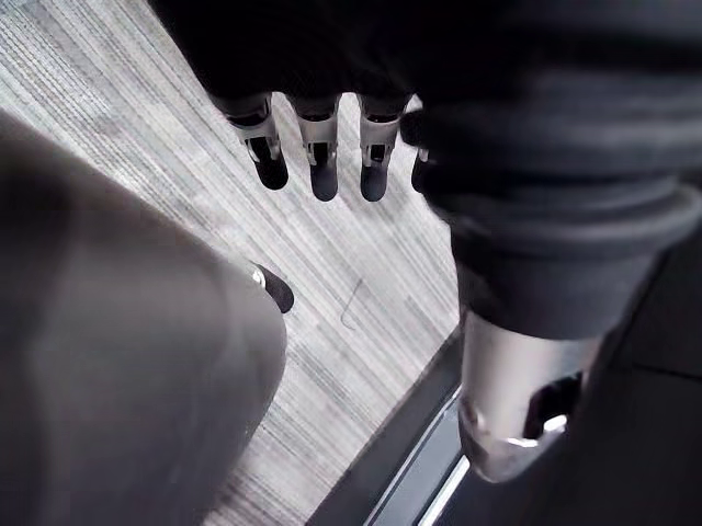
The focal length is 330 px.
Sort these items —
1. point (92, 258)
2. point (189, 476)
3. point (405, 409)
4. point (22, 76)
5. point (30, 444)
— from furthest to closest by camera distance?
point (405, 409) → point (22, 76) → point (189, 476) → point (92, 258) → point (30, 444)

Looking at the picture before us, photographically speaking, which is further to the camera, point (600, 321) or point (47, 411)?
point (47, 411)

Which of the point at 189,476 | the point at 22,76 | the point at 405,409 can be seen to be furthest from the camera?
the point at 405,409

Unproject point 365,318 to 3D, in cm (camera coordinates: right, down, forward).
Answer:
(1.1, 9.1, 68.6)

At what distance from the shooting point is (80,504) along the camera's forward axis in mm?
110

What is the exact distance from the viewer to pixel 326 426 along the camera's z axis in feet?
2.11

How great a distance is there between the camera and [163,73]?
1.751 feet

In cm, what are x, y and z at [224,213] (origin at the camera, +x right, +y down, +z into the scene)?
(-23.2, -10.4, 57.0)

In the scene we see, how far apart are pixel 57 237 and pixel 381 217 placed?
624mm

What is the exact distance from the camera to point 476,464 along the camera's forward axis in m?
0.11

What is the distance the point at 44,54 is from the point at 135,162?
185mm

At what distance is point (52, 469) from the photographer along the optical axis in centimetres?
9.9

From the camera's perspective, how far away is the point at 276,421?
604 mm

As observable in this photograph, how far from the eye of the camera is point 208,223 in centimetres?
56.0

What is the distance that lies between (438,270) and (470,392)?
69.2 cm

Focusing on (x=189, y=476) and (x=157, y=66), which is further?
(x=157, y=66)

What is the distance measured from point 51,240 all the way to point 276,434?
57.9 centimetres

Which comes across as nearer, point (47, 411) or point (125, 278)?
point (47, 411)

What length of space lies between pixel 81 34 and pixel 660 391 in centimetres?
115.4

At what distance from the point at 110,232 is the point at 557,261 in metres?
0.15

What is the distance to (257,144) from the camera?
143 millimetres

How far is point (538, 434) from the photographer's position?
0.298 ft

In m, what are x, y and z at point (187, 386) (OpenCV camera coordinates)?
(-0.076, 0.049, 0.148)
